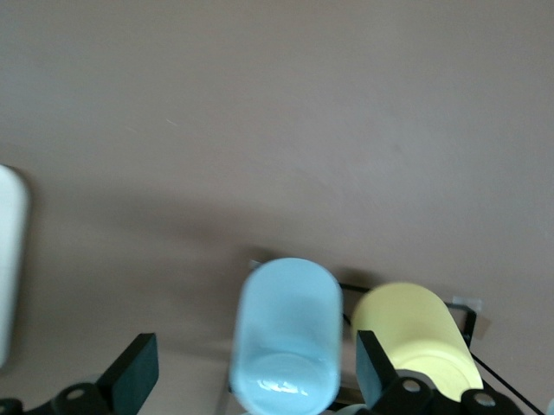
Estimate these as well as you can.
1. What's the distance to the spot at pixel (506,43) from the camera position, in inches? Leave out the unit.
13
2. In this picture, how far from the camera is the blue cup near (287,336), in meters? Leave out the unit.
0.20
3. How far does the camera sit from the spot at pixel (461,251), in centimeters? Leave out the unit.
34
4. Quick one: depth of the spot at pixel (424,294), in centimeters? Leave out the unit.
25
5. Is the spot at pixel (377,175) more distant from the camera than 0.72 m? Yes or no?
no
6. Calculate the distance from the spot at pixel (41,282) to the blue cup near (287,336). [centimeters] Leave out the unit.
28
